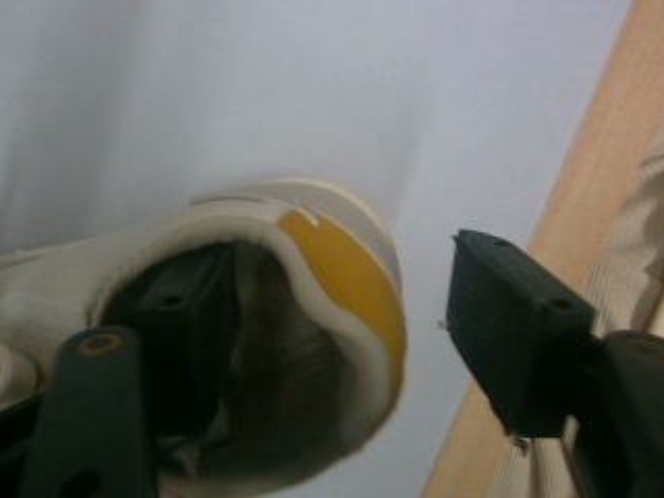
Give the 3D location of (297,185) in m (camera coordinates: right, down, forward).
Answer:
(-0.010, -0.019, 0.135)

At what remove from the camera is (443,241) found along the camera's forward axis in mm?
147

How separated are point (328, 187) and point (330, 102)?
0.082 ft

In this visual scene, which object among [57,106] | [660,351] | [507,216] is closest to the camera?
[660,351]

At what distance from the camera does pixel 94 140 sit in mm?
123

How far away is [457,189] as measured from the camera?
145 mm

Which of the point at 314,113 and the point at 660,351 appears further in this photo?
the point at 314,113

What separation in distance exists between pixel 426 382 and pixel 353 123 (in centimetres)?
9.1

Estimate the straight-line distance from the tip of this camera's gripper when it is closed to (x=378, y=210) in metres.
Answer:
0.036

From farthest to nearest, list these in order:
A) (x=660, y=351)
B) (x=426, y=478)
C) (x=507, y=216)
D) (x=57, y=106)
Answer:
1. (x=426, y=478)
2. (x=507, y=216)
3. (x=57, y=106)
4. (x=660, y=351)

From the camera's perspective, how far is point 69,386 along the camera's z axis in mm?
59

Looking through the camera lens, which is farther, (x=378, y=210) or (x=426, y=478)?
(x=426, y=478)

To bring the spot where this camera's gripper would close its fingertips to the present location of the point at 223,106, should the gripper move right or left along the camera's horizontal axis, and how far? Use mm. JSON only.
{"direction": "left", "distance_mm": 33}

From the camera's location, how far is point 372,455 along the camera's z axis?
16.3cm

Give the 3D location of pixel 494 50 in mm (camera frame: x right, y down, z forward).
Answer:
(49, -59, 138)

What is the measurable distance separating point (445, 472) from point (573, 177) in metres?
0.126

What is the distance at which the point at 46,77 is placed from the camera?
11.8cm

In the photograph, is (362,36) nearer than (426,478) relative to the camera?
Yes

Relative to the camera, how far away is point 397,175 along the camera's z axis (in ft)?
0.462

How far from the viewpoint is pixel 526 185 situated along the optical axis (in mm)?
148

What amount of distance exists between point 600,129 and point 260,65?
5.06 inches

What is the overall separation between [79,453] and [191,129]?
0.097m

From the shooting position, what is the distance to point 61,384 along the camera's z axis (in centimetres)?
5.9

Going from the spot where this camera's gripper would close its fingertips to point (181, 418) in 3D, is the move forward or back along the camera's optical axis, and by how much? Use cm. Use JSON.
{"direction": "back", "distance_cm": 4.2}

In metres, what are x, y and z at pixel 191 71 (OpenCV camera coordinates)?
(-0.039, -0.049, 0.123)

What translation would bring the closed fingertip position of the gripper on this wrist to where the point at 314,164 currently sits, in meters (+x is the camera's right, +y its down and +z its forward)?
(-0.008, -0.033, 0.022)

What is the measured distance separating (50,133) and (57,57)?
0.021 m
